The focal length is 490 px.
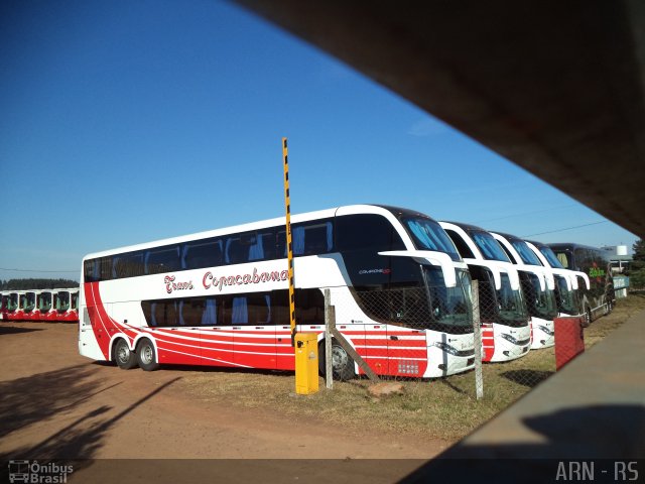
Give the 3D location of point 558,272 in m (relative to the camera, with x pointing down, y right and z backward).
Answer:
(1.08, 8.34, -17.31)

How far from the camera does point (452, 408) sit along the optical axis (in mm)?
7340

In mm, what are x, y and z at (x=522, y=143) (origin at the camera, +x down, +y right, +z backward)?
(-278, 566, -1388)

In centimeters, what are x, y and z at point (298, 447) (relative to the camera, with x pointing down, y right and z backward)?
(255, -29, -610)

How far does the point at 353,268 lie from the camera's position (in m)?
10.4

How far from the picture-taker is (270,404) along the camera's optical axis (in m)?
8.66

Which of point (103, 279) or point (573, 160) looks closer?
point (573, 160)

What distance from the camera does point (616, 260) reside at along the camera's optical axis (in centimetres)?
7069

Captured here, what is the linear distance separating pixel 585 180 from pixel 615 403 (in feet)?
2.74

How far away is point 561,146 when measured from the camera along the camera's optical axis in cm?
148

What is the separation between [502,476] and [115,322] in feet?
54.4

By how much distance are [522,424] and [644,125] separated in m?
1.01

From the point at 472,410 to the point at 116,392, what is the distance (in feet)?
25.9

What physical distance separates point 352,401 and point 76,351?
58.2ft

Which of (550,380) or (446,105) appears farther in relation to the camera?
(550,380)

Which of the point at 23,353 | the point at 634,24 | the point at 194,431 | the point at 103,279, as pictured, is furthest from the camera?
the point at 23,353

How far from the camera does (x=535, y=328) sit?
14.4 m

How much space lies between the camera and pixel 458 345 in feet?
31.3

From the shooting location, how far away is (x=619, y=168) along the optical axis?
1.86m

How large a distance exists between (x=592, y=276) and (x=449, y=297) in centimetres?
1585

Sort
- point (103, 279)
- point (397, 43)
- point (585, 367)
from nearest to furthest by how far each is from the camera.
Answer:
point (397, 43)
point (585, 367)
point (103, 279)

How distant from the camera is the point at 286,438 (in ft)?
21.5

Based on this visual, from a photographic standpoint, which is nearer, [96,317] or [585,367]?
[585,367]
